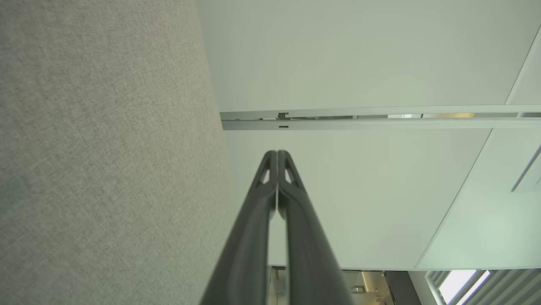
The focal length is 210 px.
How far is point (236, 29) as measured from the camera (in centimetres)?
60.6

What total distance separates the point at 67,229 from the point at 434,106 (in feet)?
2.987

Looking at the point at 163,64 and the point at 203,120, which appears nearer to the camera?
the point at 163,64

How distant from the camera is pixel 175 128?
260mm

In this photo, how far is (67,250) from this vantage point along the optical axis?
134 mm

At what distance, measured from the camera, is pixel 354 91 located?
682mm

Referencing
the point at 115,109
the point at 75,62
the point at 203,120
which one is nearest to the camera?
the point at 75,62

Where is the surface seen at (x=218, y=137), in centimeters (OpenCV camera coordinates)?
(-10.7, -1.3, 41.0)

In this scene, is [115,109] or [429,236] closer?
[115,109]

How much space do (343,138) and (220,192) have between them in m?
0.534

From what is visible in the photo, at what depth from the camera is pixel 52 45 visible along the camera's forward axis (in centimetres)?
12.5

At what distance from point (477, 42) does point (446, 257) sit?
3.725ft

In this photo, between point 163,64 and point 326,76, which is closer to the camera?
point 163,64

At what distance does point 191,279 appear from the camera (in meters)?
0.284

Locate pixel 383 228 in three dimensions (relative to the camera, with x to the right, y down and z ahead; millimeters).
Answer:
(552, 421, 1004)

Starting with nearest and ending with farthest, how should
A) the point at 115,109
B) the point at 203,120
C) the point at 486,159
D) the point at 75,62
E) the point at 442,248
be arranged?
1. the point at 75,62
2. the point at 115,109
3. the point at 203,120
4. the point at 486,159
5. the point at 442,248

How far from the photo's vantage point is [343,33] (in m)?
0.598

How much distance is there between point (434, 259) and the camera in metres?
1.115

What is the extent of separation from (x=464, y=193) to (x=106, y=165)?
121.4 cm

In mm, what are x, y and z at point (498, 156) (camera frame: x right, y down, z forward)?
(884, 50, 757)

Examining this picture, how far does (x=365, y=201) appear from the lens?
0.918 m

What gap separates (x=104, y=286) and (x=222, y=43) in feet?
2.083
